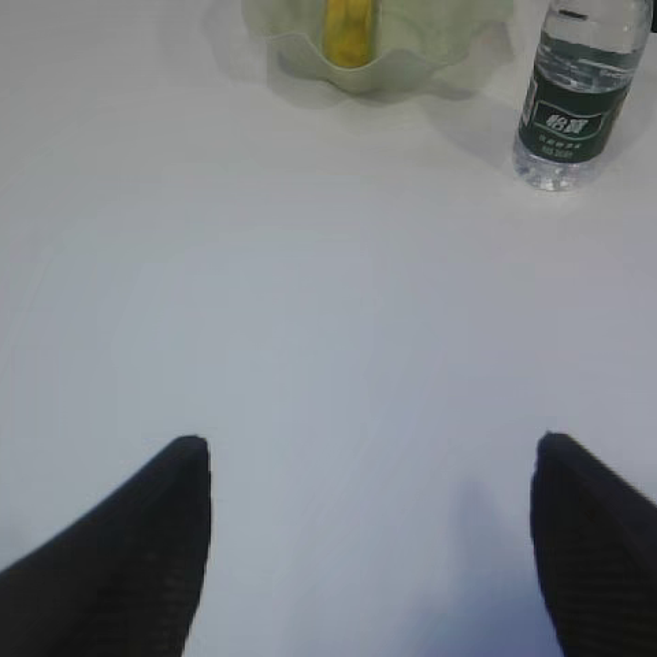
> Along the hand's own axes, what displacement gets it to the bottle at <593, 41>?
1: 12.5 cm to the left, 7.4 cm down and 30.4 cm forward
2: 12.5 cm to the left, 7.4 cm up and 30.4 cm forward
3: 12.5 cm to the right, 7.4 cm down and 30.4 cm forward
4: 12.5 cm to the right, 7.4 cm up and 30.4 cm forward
4
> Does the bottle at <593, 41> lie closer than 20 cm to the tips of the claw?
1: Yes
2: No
2
